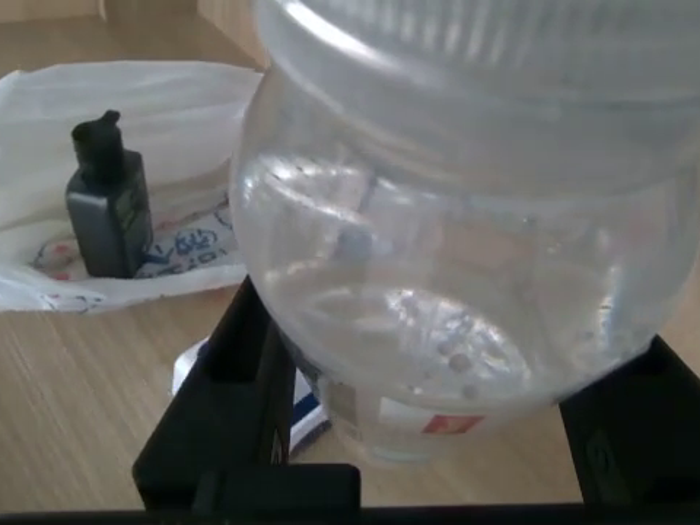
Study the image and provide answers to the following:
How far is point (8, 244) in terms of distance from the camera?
1.328 feet

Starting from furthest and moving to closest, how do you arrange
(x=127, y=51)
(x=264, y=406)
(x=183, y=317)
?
(x=127, y=51), (x=183, y=317), (x=264, y=406)

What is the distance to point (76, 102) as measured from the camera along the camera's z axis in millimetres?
381

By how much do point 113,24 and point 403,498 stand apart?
0.74 metres

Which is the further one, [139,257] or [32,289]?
[139,257]

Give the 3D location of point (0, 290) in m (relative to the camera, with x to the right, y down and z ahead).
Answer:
(-0.255, 0.021, 0.358)

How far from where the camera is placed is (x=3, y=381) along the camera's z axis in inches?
13.94

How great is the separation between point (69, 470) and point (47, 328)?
118mm

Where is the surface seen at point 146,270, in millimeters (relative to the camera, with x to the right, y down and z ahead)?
(-184, 7, 441)

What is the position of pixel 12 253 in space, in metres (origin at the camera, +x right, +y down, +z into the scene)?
(-0.278, -0.008, 0.402)

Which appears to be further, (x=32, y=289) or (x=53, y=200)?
(x=53, y=200)

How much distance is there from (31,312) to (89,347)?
0.06 m

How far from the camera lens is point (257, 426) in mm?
74

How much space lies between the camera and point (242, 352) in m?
0.09

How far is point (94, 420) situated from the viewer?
35.0cm

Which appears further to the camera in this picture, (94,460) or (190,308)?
(190,308)

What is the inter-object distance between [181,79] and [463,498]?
16.78 inches

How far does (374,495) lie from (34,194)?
1.258 ft

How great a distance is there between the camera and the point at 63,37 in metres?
0.66

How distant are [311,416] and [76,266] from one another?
252 millimetres

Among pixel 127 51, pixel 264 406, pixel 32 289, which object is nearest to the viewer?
pixel 264 406

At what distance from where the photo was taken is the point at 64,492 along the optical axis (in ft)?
1.04

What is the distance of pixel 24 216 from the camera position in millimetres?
423
